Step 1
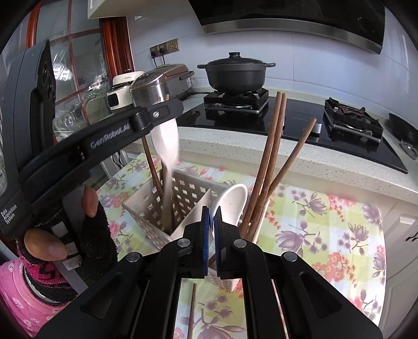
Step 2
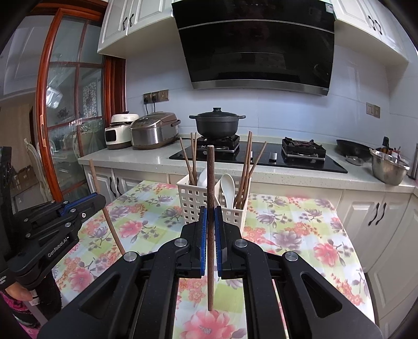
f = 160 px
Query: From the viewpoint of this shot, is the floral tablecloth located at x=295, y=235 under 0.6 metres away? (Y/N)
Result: Y
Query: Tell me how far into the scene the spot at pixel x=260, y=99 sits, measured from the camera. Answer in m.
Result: 0.976 metres
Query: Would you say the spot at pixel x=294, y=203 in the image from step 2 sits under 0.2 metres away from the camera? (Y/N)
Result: N
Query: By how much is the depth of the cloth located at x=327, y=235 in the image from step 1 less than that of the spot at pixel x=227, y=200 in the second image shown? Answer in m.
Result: 0.123 metres
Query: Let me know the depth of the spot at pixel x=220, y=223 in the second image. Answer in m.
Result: 0.100 metres
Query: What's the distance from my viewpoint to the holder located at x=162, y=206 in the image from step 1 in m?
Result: 0.223 metres
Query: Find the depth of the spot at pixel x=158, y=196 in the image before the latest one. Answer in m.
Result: 0.222 metres
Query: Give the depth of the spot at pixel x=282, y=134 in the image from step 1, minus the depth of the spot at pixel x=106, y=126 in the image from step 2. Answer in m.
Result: -0.865 metres
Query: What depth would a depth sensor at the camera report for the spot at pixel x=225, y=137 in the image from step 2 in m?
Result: 0.814 metres
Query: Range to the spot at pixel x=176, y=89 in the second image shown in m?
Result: 1.111 metres
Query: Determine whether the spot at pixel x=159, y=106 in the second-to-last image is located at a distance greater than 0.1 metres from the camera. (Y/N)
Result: Y
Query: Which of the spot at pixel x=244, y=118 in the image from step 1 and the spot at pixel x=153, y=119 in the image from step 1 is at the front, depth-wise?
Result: the spot at pixel x=153, y=119 in the image from step 1
